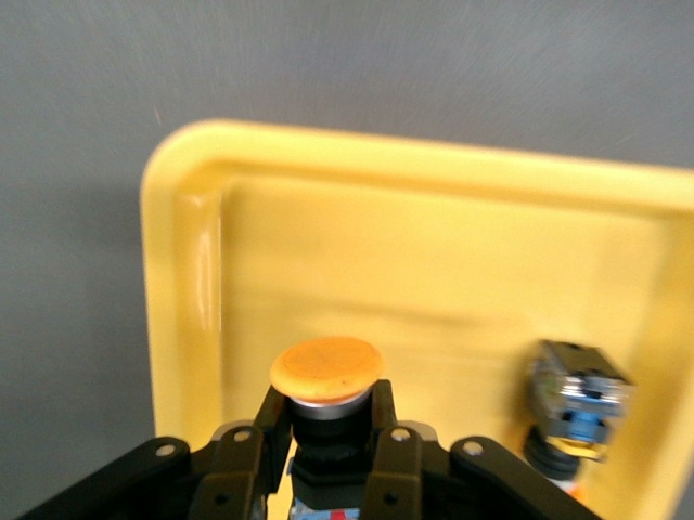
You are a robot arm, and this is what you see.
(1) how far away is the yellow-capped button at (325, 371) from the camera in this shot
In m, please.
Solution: around 0.140 m
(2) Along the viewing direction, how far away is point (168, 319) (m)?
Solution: around 0.194 m
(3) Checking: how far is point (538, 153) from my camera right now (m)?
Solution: around 0.194 m
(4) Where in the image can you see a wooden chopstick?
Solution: This photo doesn't show any wooden chopstick.
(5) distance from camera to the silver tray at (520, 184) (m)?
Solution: I'd need a view that shows the silver tray, and this one doesn't.
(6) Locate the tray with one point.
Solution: (185, 217)
